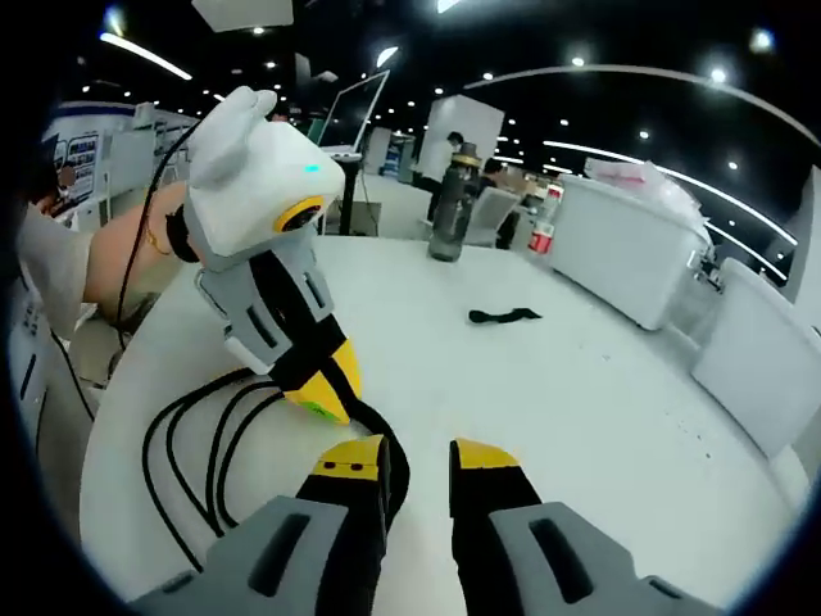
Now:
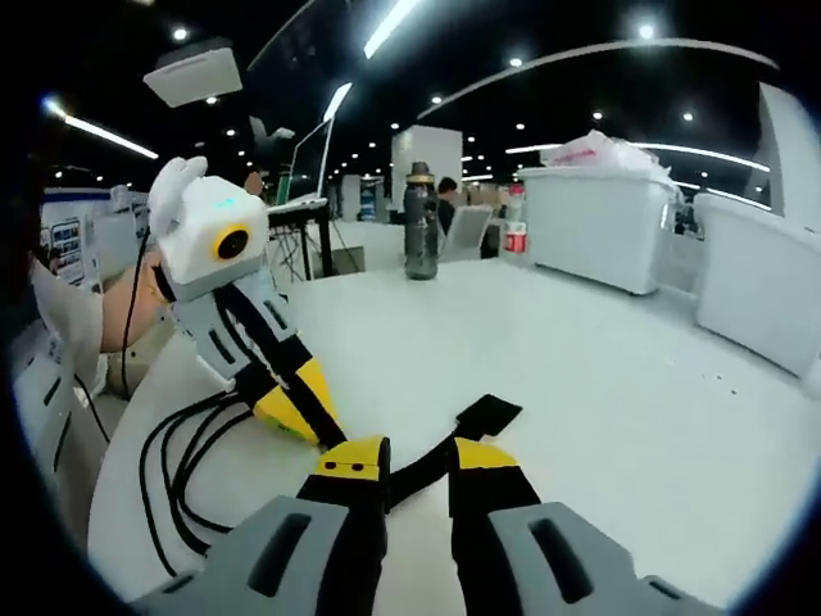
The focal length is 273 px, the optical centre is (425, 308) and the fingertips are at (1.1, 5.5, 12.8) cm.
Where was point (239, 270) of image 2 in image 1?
[284, 235]
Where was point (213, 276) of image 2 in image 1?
[259, 246]
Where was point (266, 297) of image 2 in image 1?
[304, 268]
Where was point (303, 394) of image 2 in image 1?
[337, 378]
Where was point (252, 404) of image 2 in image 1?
[285, 389]
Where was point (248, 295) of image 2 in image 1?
[286, 266]
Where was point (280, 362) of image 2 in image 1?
[315, 343]
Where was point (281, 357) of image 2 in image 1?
[317, 338]
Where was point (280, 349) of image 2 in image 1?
[316, 330]
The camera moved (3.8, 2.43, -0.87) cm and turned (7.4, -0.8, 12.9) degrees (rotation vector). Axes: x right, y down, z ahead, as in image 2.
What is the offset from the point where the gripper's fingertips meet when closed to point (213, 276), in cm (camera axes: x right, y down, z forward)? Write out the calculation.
Match in image 1: (259, 246)
Lens distortion: too large to triangulate
Depth by eye ~ 13.5 cm
Right of the camera ~ -13.6 cm
Down from the camera ~ -2.0 cm
Offset = (right, down, depth) - fingertips = (-13.6, -2.0, 13.5) - (1.1, 5.5, 12.8) = (-14.7, -7.5, 0.7) cm
If I closed now, would that point be between the fingertips? no
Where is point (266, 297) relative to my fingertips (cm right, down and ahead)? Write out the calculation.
Match in image 1: (304, 268)
Lens distortion: too large to triangulate
Depth by eye ~ 17.7 cm
Right of the camera ~ -11.8 cm
Down from the camera ~ -0.8 cm
Offset = (right, down, depth) - fingertips = (-11.8, -0.8, 17.7) - (1.1, 5.5, 12.8) = (-12.9, -6.3, 4.9) cm
If I closed now, would that point be between the fingertips? no
